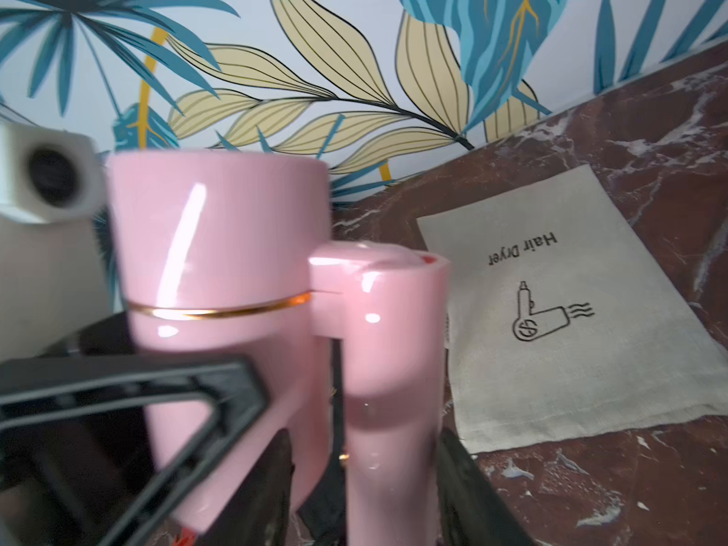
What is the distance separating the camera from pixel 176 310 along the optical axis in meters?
0.08

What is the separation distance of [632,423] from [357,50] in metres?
0.48

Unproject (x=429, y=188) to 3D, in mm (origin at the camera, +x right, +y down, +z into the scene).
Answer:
(107, -129, 501)

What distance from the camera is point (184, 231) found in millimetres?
75

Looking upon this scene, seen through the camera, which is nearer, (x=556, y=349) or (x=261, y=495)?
(x=261, y=495)

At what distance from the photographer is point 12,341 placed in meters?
0.10

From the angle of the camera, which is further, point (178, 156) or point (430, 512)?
point (430, 512)

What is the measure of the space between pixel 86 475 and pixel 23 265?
69mm

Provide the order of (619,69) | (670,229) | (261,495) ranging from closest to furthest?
(261,495) → (670,229) → (619,69)

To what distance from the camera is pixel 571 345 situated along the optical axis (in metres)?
0.29

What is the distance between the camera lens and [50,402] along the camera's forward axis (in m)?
0.08

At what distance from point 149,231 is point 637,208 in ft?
1.33

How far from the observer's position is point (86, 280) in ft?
0.40

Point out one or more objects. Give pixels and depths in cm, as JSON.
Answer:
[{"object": "beige bag", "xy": [569, 307], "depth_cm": 30.7}]

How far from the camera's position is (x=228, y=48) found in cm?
42.7

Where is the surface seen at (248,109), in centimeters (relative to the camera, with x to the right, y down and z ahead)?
(-19.1, -25.3, 50.1)

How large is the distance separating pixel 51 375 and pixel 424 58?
470 mm

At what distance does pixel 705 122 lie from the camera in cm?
30.5
